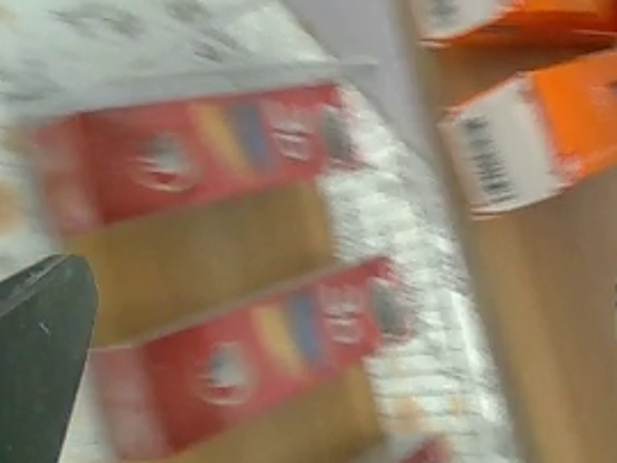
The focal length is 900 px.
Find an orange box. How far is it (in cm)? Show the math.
Location: (553, 124)
Opposite edges: (553, 67), (603, 170)
Size in pixels = √((603 − 553)² + (170 − 67)²) = 114 px
Real size ≈ 3.6 cm
Distance from the camera = focal length × real size ÷ size in pixels = 900 × 3.6 ÷ 114 = 28.4 cm
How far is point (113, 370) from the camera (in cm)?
41.9
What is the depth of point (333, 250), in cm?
57.7
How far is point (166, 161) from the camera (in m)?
0.445
